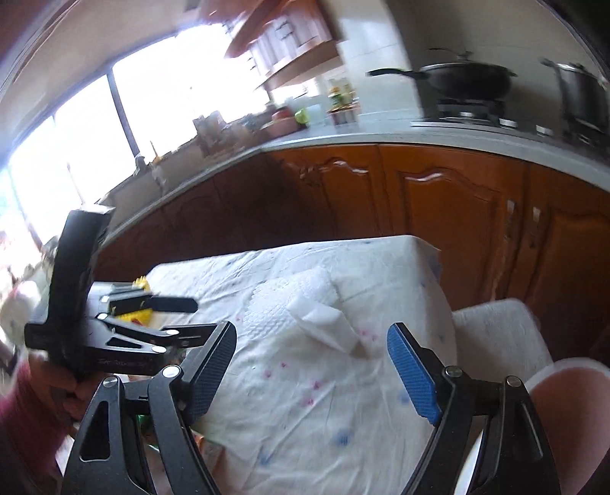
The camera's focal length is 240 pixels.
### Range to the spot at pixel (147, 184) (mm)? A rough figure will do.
1347mm

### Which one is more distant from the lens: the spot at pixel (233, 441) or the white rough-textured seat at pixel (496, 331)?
the white rough-textured seat at pixel (496, 331)

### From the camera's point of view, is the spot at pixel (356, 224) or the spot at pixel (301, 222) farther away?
the spot at pixel (301, 222)

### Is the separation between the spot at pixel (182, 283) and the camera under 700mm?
yes

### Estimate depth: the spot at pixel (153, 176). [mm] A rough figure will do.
1350mm

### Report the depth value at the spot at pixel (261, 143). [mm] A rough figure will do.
1599mm

